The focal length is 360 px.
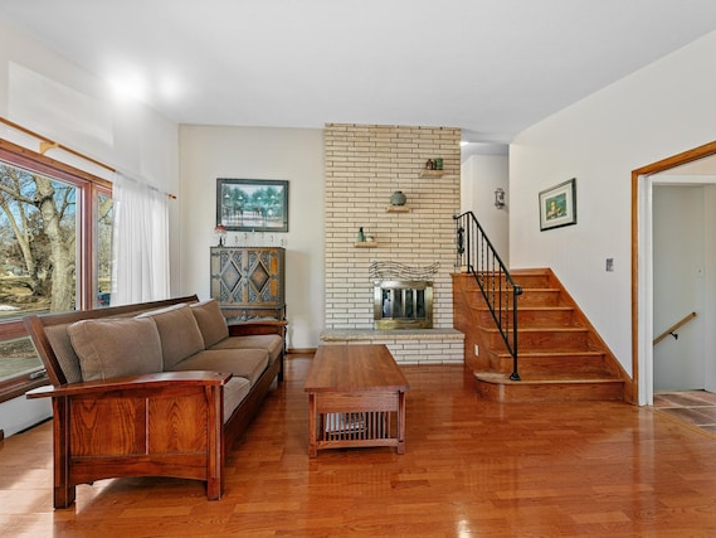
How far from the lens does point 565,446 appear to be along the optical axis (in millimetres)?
2378

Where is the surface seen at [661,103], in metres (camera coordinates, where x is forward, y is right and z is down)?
(2.94, 2.51, -1.36)

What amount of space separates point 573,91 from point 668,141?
1.19 metres

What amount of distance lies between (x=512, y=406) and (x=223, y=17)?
3808 mm

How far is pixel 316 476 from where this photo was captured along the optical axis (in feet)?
6.74

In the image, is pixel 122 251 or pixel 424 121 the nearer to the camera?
pixel 122 251

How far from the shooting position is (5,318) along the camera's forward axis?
2.79m

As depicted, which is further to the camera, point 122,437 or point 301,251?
point 301,251

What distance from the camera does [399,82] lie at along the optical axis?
360 cm

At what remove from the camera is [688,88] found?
271cm

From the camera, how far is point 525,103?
13.3 feet

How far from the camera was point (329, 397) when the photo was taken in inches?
89.2

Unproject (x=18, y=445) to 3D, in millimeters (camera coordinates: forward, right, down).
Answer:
(2509, -2267, 1178)

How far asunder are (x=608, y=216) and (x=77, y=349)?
4.30m

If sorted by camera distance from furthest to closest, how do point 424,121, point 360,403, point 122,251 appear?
point 424,121 → point 122,251 → point 360,403

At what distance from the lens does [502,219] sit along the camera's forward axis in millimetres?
6531

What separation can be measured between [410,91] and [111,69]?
282 cm

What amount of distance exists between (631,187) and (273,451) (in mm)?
3687

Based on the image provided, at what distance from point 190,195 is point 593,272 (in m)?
4.96

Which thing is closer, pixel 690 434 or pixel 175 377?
pixel 175 377

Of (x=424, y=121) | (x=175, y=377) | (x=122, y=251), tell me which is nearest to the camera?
(x=175, y=377)

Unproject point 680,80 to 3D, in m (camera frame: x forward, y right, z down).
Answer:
(2.78, 2.53, -1.48)

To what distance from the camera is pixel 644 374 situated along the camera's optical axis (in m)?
3.15
